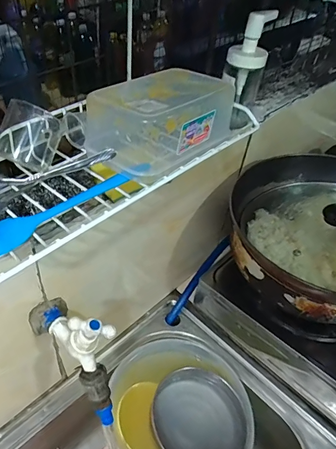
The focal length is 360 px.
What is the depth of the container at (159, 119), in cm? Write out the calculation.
Opposite edges: (84, 146), (233, 102)
Real span ≈ 17.5 cm
Span in pixels = √((233 - 84)² + (146 - 102)²) = 155 px
Depth = focal length · real span / span in pixels = 360 · 17.5 / 155 = 40.6 cm
